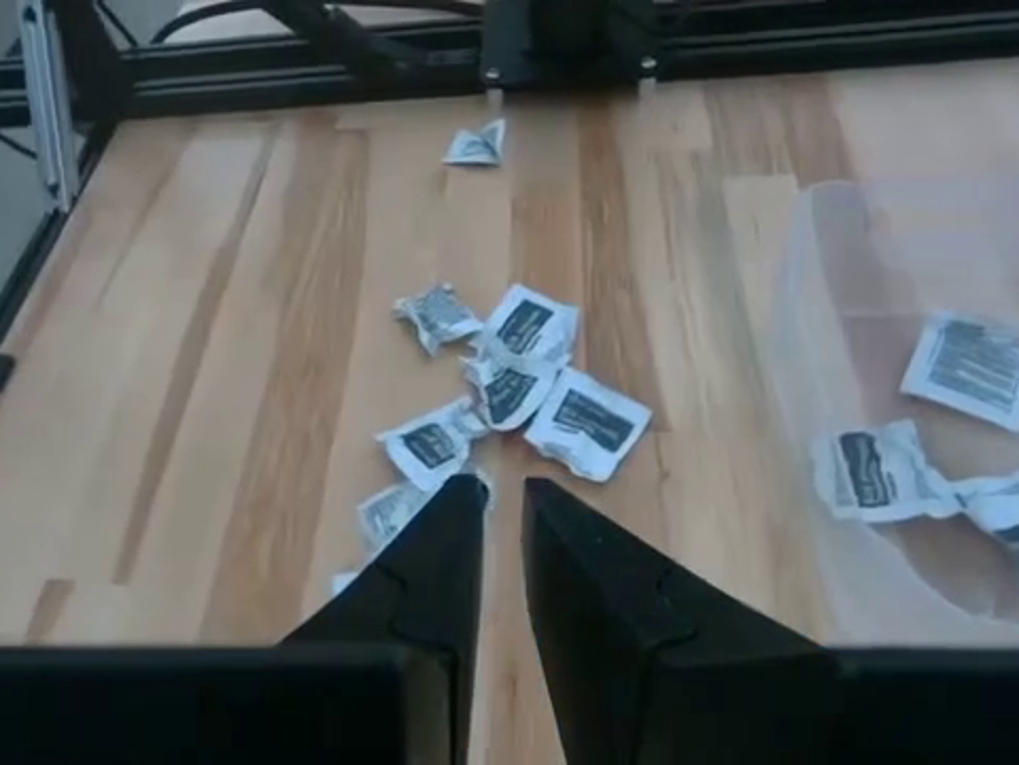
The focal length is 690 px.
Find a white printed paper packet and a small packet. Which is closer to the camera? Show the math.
White printed paper packet: pixel (875, 479), depth ≈ 30.6 cm
Small packet: pixel (442, 317), depth ≈ 38.8 cm
Depths: 30.6 < 38.8
Closer: white printed paper packet
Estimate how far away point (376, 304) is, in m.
0.415
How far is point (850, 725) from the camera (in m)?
0.036
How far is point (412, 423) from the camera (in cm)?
35.7
